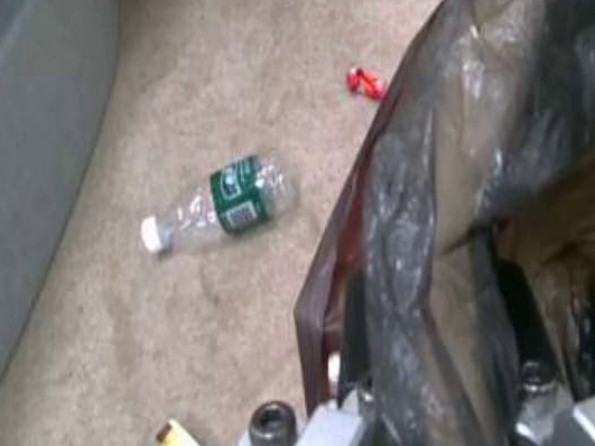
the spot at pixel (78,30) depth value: 84 centimetres
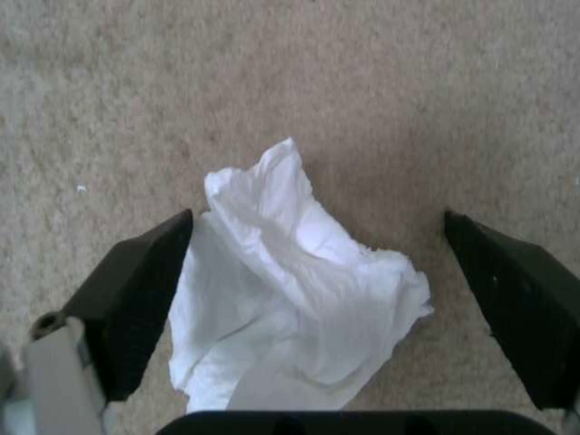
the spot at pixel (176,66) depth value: 13 centimetres
